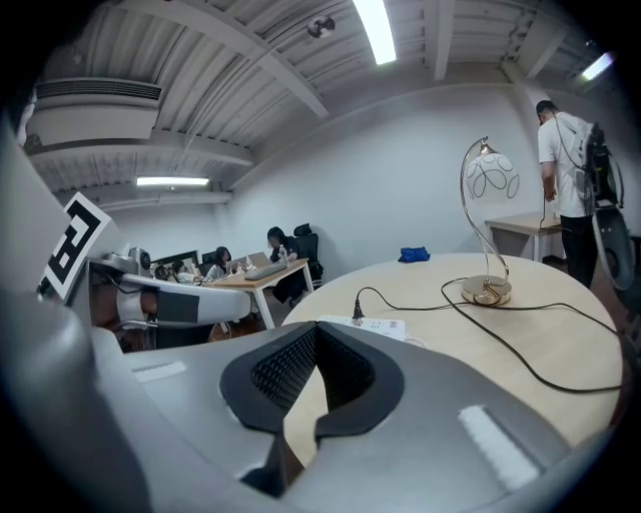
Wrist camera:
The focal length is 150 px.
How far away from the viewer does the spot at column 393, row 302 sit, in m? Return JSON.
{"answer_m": 0.42}
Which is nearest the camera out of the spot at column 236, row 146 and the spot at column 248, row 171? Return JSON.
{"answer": "spot at column 236, row 146"}
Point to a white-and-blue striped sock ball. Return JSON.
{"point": null}
